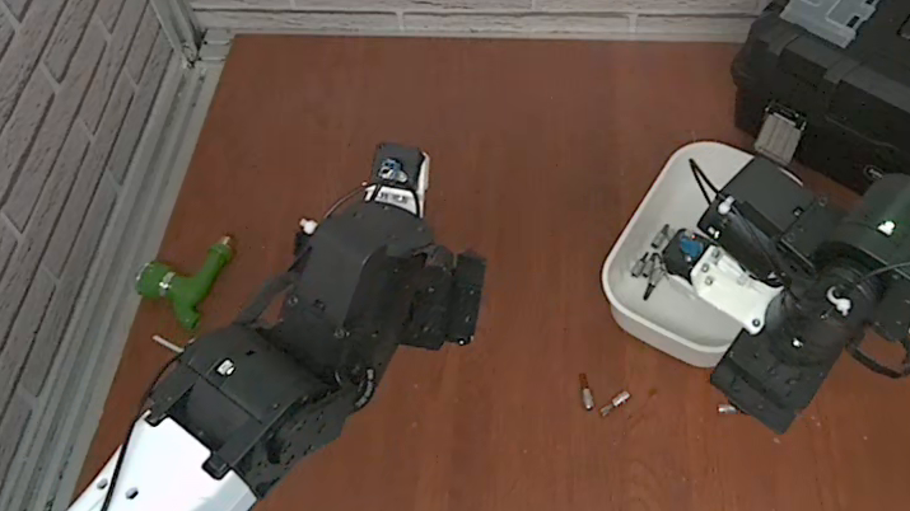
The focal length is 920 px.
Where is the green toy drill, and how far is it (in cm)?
(186, 290), 97.1 cm
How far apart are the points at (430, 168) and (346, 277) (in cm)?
17.0
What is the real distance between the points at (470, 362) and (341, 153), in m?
0.319
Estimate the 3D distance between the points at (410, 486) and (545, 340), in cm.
19.3
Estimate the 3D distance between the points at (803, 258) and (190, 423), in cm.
35.8
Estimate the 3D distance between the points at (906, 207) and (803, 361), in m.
0.156
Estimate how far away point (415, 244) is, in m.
0.546
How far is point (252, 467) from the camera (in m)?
0.480
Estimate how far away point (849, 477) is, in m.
0.875
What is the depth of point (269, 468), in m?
0.493
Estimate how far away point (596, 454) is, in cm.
88.1
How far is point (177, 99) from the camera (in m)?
1.220
